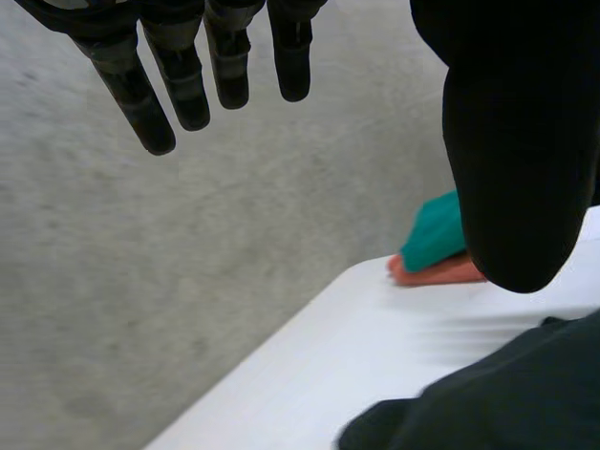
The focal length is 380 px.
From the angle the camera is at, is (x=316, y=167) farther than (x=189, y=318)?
Yes

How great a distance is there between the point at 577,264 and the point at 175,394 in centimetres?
60.3

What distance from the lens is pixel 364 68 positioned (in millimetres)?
1213

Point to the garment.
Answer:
(511, 397)

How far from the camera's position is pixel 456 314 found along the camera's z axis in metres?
0.475

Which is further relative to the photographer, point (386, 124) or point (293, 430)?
point (386, 124)

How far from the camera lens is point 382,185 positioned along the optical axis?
44.31 inches

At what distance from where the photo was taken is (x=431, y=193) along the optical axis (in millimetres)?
1309

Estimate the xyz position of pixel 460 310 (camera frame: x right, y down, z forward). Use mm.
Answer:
(206, 111, 478)

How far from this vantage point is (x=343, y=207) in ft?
3.221

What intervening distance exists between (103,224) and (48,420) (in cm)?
28.0

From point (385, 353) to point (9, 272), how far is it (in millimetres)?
508

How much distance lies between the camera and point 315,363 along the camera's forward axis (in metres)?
0.536

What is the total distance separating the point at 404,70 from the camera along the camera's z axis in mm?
1397

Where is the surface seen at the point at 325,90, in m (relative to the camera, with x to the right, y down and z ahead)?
(0.071, -0.377, 1.052)

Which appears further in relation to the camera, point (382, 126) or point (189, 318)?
point (382, 126)

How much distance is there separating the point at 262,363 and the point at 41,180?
1.461 ft

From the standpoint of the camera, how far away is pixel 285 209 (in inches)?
33.38
